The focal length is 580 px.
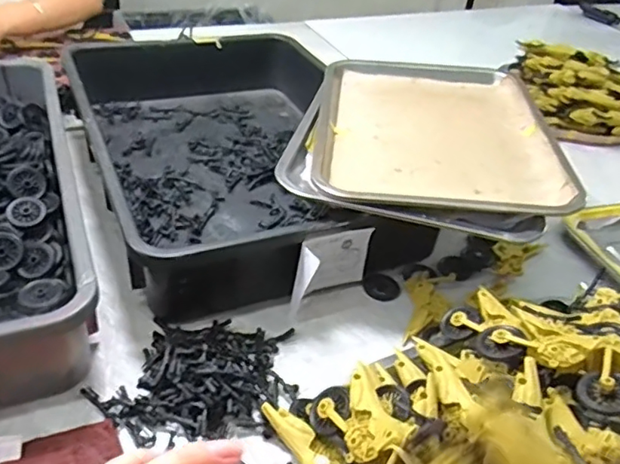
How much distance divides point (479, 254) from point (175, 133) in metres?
0.468

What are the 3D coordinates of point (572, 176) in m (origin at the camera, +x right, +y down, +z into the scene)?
(0.258, -0.055, 0.567)

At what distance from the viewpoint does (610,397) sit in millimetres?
387

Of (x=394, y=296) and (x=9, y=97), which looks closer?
(x=394, y=296)

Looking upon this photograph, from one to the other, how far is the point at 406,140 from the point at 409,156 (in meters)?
0.036

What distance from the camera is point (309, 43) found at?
129.9 centimetres

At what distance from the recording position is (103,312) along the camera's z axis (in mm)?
551

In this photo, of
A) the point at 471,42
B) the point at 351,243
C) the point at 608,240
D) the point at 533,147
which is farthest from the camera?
the point at 471,42

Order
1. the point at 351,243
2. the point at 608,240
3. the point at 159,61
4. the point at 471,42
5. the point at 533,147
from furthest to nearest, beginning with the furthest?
the point at 471,42, the point at 159,61, the point at 608,240, the point at 533,147, the point at 351,243

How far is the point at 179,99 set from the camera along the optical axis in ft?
3.019

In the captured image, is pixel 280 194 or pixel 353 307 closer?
pixel 353 307

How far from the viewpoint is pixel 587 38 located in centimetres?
150.6

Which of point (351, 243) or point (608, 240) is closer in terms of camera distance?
point (351, 243)

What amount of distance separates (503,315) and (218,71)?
63.8cm

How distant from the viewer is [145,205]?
682mm

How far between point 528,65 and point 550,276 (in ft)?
1.603

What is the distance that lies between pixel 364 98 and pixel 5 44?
0.685m

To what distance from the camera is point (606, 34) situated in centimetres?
148.2

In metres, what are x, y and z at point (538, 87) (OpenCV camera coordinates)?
(0.381, -0.240, 0.958)

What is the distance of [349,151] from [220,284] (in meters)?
0.207

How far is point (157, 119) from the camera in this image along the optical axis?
87.6 cm

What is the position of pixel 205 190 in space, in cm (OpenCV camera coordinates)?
(-13.3, -5.2, 73.0)

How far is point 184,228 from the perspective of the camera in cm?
66.1
